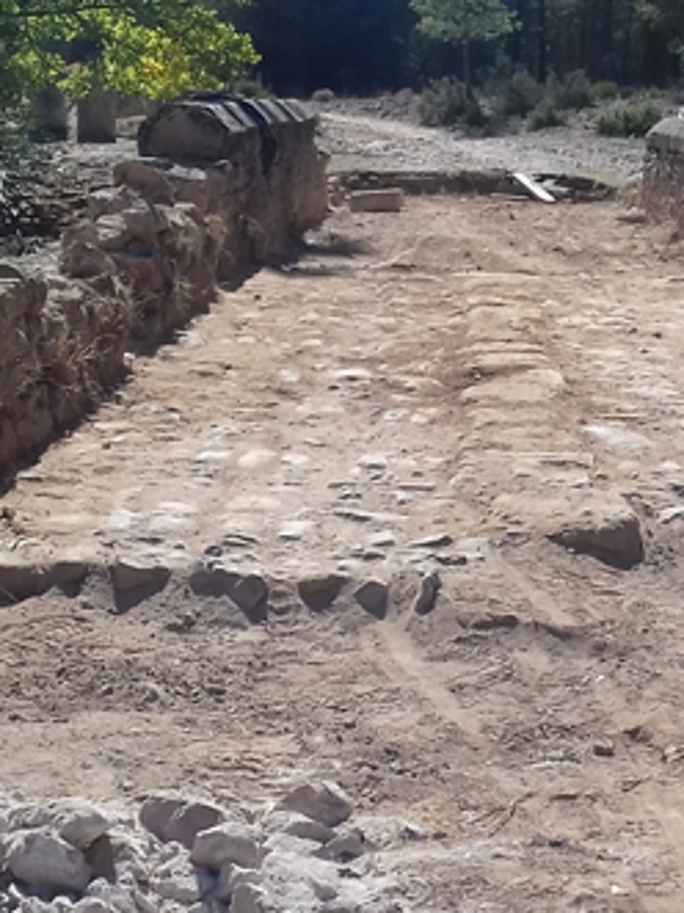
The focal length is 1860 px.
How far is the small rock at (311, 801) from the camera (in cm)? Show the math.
Opposite edges: (284, 792), (351, 818)
True span ≈ 16.2 cm
Span in the image = √((351 - 284)² + (818 - 792)²) = 72 px
Distance from the camera = focal length · true span / span in the image = 1860 · 16.2 / 72 = 418.5 cm
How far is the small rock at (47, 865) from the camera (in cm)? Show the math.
Opposite edges: (4, 864), (89, 864)
True span ≈ 17.0 cm
Span in the image = 89 - 4 = 85 px
Distance from the camera = focal length · true span / span in the image = 1860 · 17.0 / 85 = 372.0 cm
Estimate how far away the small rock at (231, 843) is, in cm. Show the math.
Opposite edges: (189, 848), (262, 843)
True span ≈ 15.0 cm
Span in the image = √((262 - 189)² + (848 - 843)²) = 73 px
Distance from the camera = focal length · true span / span in the image = 1860 · 15.0 / 73 = 382.2 cm
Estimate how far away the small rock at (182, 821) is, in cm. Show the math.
Opposite edges: (138, 808), (224, 822)
True span ≈ 18.6 cm
Span in the image = √((224 - 138)² + (822 - 808)²) = 87 px
Distance from the camera = focal length · true span / span in the image = 1860 · 18.6 / 87 = 397.7 cm
